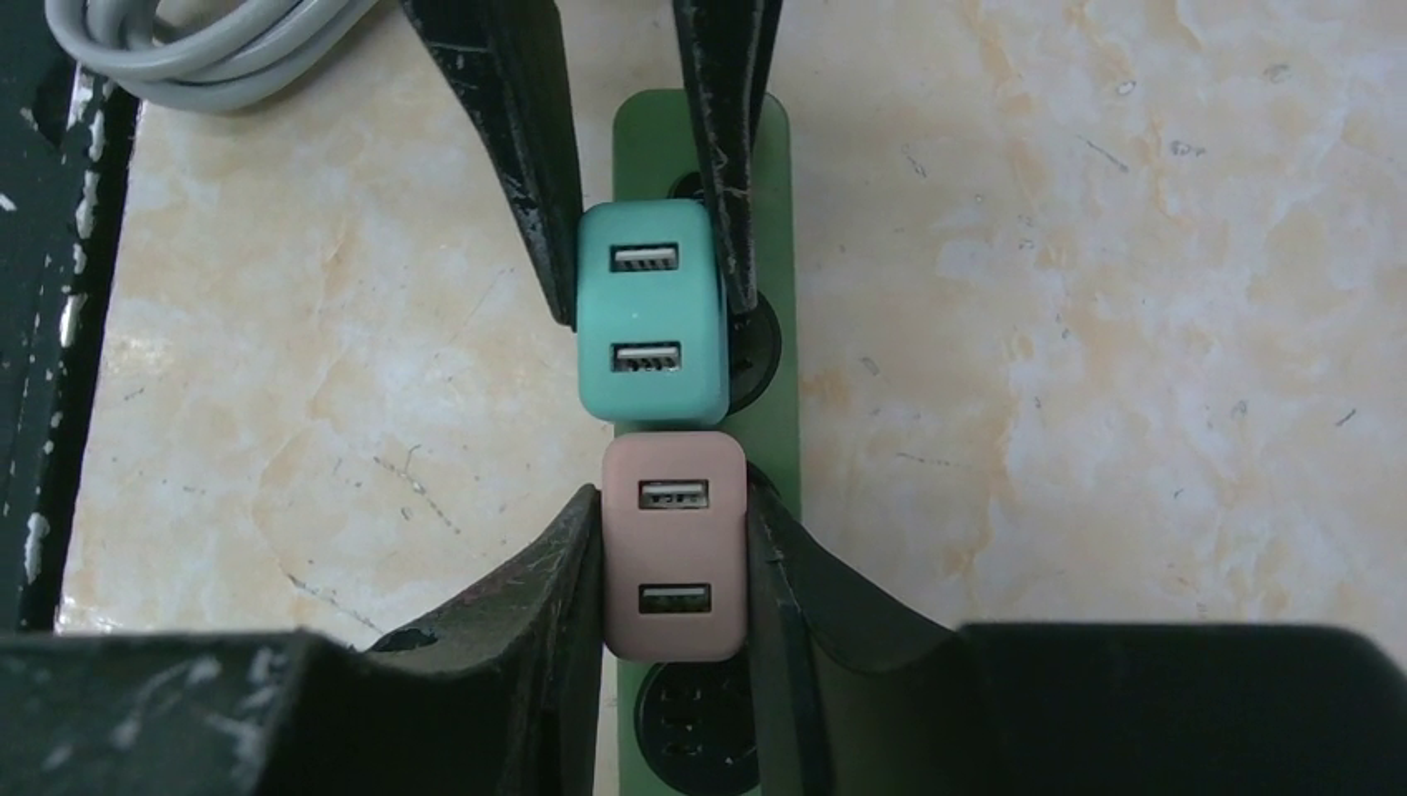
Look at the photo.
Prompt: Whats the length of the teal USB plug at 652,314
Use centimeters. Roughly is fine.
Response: 4 centimeters

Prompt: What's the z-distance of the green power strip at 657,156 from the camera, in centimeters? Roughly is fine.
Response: 18 centimeters

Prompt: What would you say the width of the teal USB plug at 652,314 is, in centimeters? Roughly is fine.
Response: 3 centimeters

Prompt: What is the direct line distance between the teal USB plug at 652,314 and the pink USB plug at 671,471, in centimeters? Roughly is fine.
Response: 3 centimeters

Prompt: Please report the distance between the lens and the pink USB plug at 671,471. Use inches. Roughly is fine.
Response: 5 inches

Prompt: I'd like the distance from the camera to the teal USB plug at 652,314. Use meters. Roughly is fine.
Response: 0.13 meters

